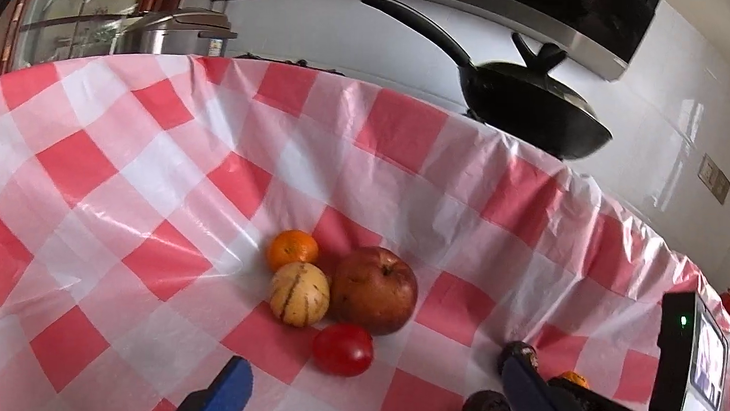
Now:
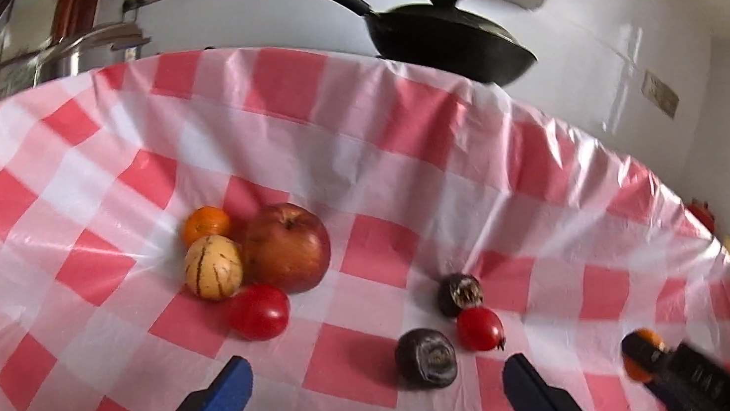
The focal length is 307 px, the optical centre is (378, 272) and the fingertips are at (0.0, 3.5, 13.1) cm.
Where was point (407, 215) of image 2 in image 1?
[487, 281]
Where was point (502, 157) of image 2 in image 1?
[584, 245]
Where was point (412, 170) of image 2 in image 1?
[503, 241]
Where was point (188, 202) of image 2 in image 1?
[275, 219]
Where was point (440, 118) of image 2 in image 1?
[539, 199]
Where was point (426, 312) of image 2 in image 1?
[486, 373]
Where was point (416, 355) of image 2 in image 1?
out of view
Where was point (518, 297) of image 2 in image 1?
[565, 370]
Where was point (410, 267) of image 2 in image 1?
[477, 328]
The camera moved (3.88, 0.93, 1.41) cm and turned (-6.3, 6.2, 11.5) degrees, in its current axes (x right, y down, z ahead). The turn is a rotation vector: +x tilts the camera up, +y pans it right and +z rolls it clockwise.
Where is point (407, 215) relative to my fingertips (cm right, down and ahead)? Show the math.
In image 1: (487, 281)
Lens distortion: too large to triangulate
Depth ≈ 23.2 cm
Right of the camera = (x − centre x) × depth ÷ focal length = (407 − 378) × 23.2 ÷ 307 = 2.2 cm
Down from the camera = (y − centre y) × depth ÷ focal length = (215 − 272) × 23.2 ÷ 307 = -4.3 cm
From the fingertips = (right, down, depth) − fingertips = (2.2, -4.3, 23.2) − (0.0, 3.5, 13.1) = (2.2, -7.8, 10.1) cm
Between the fingers? no
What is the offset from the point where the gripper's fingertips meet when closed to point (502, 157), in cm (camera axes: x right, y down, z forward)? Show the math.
In image 1: (584, 245)
Lens distortion: too large to triangulate
Depth ≈ 18.9 cm
Right of the camera ≈ 8.6 cm
Down from the camera ≈ -8.0 cm
From the fingertips = (right, down, depth) − fingertips = (8.6, -8.0, 18.9) − (0.0, 3.5, 13.1) = (8.6, -11.5, 5.8) cm
Between the fingers? no
